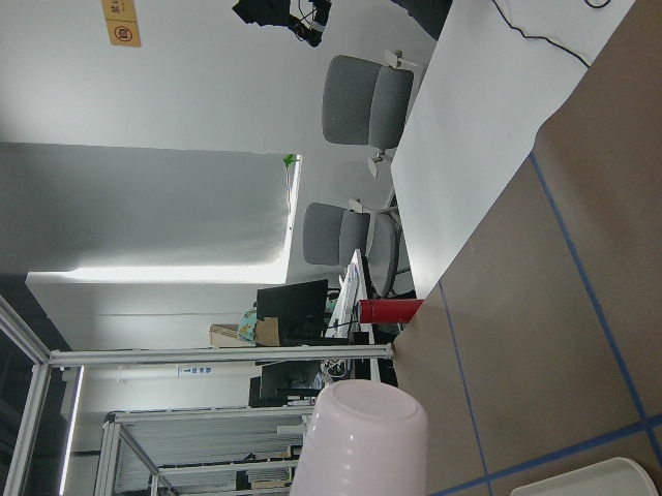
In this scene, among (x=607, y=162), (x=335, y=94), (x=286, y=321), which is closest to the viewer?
(x=607, y=162)

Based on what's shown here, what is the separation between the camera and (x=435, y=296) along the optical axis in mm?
1074

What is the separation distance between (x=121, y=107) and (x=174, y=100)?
1.053 ft

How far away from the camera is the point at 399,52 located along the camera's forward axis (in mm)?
2215

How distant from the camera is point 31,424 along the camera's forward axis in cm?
110.6

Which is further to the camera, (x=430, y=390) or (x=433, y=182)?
(x=433, y=182)

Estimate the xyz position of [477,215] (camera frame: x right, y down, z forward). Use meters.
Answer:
(0.334, -0.072, 1.102)

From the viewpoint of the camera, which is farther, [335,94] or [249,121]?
[249,121]

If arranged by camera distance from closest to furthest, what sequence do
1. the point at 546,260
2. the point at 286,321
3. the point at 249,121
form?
the point at 546,260
the point at 286,321
the point at 249,121

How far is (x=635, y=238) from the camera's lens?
0.529 meters

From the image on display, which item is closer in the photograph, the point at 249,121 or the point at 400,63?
the point at 400,63

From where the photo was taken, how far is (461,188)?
3.896 ft

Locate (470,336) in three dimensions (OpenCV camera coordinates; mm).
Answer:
(264, 172, 915)

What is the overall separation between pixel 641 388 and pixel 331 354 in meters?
0.878

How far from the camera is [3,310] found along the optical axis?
39.15 inches

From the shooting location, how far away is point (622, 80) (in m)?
0.549

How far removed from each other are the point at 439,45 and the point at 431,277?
25.52 inches

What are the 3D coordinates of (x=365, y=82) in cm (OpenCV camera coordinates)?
(16.6, -81.5, 237.1)

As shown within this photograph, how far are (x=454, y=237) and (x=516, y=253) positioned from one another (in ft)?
1.535

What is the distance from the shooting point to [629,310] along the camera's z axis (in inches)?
21.14

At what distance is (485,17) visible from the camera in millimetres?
1072

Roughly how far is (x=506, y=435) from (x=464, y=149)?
0.672 meters

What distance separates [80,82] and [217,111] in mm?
770
